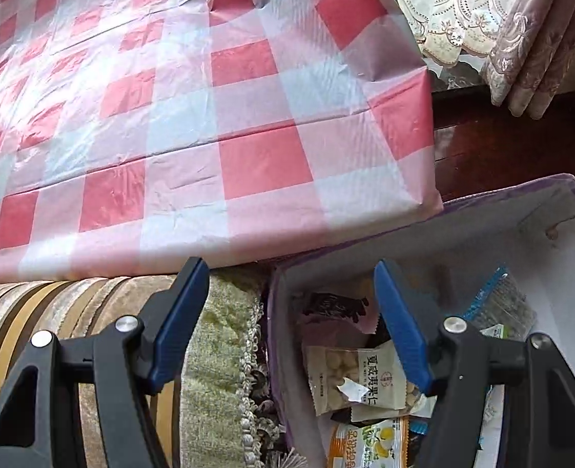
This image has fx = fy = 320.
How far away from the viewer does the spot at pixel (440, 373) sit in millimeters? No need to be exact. About 67 millimetres
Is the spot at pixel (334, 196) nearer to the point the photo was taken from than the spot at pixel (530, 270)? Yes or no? Yes
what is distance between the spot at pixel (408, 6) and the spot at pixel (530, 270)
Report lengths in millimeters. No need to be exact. About 827 millimetres
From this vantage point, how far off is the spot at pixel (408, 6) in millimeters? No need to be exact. About 703 millimetres
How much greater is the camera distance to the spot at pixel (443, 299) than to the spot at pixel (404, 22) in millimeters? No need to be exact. About 98 millimetres
